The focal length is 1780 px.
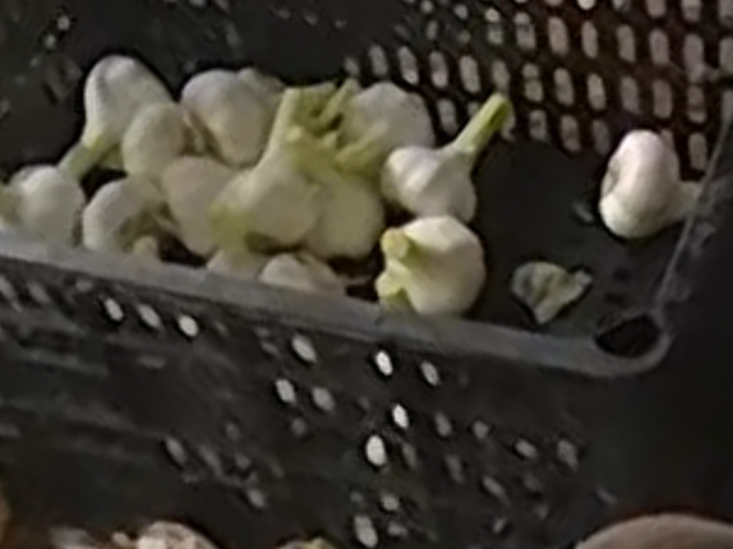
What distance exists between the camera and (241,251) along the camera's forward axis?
0.929 metres

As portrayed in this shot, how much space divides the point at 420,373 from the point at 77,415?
21.2 cm

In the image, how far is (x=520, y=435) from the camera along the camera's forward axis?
28.12 inches

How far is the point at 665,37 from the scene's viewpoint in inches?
35.41

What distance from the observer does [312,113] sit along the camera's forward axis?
98.6cm

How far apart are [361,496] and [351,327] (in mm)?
164

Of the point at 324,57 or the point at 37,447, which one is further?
the point at 324,57

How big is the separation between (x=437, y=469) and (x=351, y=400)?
0.160ft

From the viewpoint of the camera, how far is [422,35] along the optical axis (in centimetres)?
96.9

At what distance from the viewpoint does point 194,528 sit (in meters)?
0.870

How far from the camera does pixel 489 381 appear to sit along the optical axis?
27.02 inches

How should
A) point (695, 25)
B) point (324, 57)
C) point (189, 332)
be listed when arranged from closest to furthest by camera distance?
point (189, 332), point (695, 25), point (324, 57)

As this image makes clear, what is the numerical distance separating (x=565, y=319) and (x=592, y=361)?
0.289m

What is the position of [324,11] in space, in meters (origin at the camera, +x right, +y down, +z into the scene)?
(-0.023, -0.146, 0.985)

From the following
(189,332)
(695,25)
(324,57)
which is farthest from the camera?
(324,57)

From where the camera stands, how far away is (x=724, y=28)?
0.881 meters

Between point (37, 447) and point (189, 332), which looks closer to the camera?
point (189, 332)

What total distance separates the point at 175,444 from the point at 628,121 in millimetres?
297

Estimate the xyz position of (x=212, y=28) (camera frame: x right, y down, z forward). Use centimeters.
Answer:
(-8.9, -14.3, 103.2)

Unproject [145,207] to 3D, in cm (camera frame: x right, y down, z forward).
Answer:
(-11.9, -3.7, 96.7)

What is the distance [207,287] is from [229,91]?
283mm

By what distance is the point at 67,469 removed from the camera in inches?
35.16
